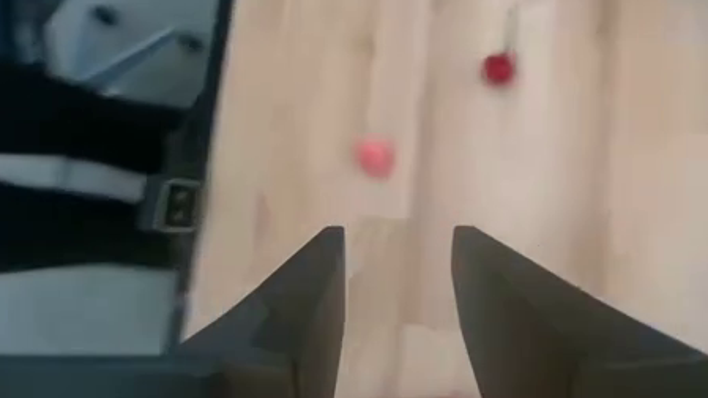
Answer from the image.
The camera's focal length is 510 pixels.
Lateral offset, tool tip to the cherry at (497, 68)? (in m) Count right as positive.
0.092
Estimate the camera's range to the cherry at (497, 68). (in m)
0.374
